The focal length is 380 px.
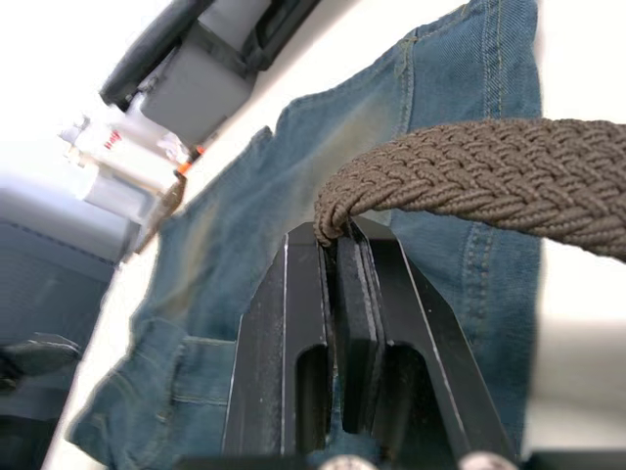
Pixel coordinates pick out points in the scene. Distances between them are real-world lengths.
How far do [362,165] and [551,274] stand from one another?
103 millimetres

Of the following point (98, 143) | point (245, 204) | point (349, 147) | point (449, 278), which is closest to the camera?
point (449, 278)

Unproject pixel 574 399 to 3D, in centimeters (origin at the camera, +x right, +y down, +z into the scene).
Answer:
(8.1, 5.2, 11.6)

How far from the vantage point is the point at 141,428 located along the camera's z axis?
0.329 meters

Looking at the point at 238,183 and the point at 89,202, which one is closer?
the point at 238,183

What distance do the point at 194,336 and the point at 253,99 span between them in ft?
1.289

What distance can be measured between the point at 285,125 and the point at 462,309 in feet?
1.018

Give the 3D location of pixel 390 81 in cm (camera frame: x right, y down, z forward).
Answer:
(5.8, -10.9, 28.0)

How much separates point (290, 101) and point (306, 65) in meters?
0.068

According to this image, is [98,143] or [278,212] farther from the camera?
[98,143]

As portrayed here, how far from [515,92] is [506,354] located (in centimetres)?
12.3

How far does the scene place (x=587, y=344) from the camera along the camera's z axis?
120 millimetres

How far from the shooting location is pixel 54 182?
947 mm

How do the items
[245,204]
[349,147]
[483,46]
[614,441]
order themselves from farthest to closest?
[245,204] → [349,147] → [483,46] → [614,441]

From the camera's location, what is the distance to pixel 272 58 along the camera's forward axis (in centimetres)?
61.1

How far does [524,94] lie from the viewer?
17.8 cm

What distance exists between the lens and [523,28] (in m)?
0.193

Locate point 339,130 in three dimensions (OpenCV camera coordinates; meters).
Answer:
(0.024, -0.082, 0.316)

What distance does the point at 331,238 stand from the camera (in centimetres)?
7.6

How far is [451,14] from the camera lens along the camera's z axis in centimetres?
24.9

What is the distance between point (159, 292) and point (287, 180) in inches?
10.73

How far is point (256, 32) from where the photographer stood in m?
0.636
